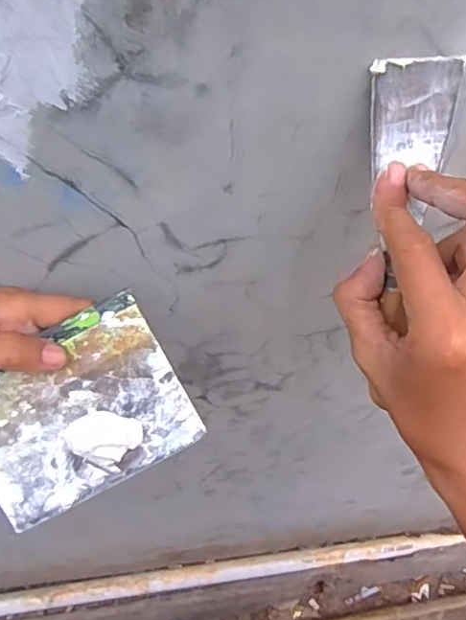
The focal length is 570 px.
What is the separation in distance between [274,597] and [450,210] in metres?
1.26

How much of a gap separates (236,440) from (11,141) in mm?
440

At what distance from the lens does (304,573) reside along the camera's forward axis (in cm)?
128.5

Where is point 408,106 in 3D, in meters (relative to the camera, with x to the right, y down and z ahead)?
(0.073, -0.084, 0.240)

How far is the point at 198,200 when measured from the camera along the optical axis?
28.5cm

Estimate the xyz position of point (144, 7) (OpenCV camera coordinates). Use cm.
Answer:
(-3.0, -10.3, 20.2)

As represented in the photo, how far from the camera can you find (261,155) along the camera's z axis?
263mm

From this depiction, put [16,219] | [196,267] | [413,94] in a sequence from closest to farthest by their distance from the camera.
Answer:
[413,94]
[16,219]
[196,267]

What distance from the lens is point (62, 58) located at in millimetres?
215

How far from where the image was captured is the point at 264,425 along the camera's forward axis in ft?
1.91

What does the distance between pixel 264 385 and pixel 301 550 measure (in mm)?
961

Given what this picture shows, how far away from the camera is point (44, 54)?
8.38 inches

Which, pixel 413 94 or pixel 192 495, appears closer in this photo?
pixel 413 94

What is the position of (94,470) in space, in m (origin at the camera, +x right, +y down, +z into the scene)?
(-0.075, 0.088, 0.303)

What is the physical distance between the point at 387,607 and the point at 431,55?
1.35 metres

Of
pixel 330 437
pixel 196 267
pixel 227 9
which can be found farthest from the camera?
pixel 330 437

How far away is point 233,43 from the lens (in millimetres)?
217

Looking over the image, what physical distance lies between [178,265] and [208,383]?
16.8 cm

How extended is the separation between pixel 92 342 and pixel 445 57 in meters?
0.21

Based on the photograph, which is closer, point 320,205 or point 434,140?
point 434,140

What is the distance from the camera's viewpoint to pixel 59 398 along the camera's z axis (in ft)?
0.99

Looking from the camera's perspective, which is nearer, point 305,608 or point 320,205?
point 320,205

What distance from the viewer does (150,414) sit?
11.91 inches
